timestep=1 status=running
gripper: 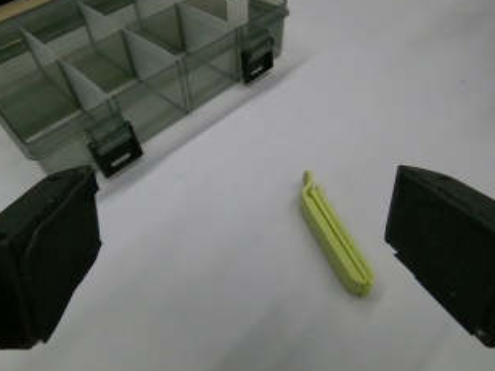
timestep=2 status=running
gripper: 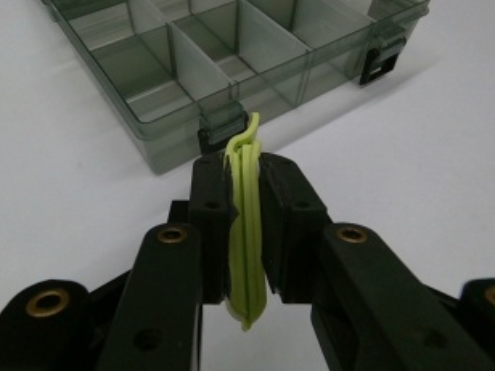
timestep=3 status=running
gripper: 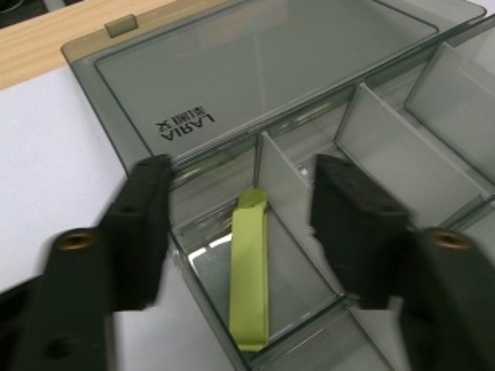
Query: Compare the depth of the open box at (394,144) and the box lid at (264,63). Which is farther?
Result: box lid
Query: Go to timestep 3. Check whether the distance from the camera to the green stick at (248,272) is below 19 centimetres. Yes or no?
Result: Yes.
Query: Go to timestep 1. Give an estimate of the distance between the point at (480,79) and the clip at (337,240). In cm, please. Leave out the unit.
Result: 17.8
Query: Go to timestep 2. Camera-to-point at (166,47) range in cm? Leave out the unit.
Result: 20.1
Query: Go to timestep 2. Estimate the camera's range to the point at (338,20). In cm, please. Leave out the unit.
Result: 21.9
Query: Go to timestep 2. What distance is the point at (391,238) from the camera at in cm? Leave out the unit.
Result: 17.1
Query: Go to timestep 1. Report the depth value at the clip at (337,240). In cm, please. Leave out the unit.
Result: 16.0
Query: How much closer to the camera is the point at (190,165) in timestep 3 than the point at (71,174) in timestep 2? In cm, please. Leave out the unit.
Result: 5.0
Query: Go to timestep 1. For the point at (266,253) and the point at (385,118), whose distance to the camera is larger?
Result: point at (385,118)
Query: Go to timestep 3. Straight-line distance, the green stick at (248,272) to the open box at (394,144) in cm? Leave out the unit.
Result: 7.7
